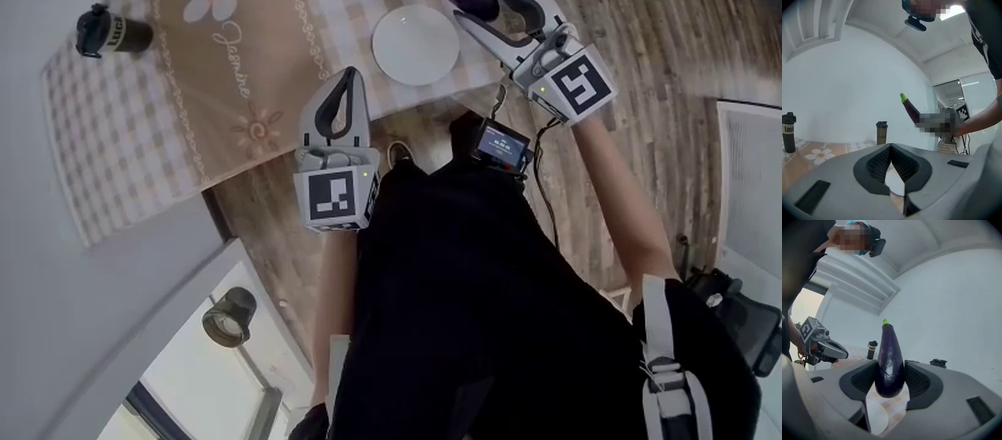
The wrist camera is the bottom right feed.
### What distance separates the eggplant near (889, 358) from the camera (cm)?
The depth is 10.2 centimetres.

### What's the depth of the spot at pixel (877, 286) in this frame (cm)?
Close to 103.7 centimetres.

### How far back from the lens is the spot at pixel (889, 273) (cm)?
Close to 144.9 centimetres.

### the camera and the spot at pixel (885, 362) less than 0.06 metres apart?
no

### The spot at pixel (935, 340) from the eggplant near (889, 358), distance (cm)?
Just about 53.0 centimetres.

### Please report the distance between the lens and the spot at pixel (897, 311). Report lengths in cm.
93.0 centimetres, roughly.

